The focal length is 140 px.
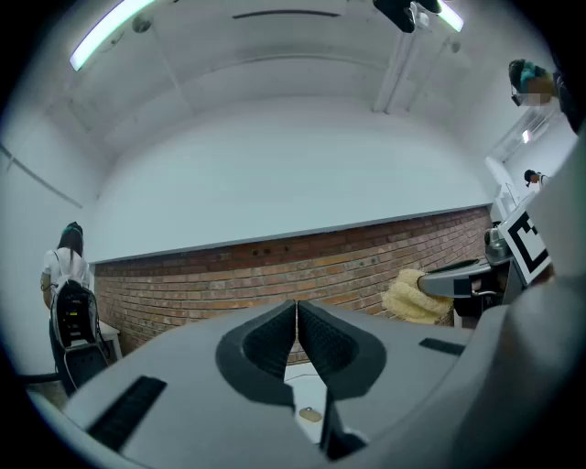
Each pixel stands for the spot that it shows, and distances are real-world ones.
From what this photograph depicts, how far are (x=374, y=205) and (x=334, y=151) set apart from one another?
1.577 ft

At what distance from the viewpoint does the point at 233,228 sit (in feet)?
2.32

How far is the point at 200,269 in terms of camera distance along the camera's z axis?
2.514 ft

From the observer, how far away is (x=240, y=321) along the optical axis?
0.231 feet

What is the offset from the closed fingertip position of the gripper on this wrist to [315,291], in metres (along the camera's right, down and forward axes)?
(0.110, 0.281, 0.631)

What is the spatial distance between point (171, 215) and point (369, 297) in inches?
53.22

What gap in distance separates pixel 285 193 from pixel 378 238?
0.68 metres

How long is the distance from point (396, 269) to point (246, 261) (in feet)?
3.16

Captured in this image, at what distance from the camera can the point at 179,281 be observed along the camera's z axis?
73.4 centimetres

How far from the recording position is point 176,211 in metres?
0.74

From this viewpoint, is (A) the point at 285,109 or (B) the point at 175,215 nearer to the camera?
(B) the point at 175,215

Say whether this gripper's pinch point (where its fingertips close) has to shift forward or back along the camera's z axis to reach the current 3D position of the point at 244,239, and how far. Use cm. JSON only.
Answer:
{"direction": "forward", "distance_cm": 58.4}

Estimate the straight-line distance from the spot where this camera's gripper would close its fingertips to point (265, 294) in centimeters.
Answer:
71.1

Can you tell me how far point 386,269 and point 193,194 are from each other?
4.428 ft

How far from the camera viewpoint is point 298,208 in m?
0.74

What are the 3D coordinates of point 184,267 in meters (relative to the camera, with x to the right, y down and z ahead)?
(-0.733, 0.235, 0.765)

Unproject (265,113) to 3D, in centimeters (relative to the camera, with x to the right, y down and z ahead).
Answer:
(-27.4, -114.9, 106.7)

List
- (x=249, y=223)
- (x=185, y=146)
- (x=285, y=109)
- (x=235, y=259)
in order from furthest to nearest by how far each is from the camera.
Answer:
(x=285, y=109) → (x=185, y=146) → (x=235, y=259) → (x=249, y=223)

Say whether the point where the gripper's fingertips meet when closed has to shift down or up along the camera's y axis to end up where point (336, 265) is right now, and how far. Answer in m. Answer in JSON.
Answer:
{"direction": "down", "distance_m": 0.140}

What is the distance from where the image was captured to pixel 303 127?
0.98 meters

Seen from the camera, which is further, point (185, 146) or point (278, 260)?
point (185, 146)

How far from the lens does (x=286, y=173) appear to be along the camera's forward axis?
820mm

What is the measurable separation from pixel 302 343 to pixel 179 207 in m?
1.03

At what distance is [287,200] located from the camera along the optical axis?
0.76 meters

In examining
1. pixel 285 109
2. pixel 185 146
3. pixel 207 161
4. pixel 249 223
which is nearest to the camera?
pixel 249 223

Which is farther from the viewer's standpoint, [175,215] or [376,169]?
[376,169]

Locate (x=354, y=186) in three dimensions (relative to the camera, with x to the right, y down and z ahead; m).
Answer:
(0.376, -0.290, 0.800)
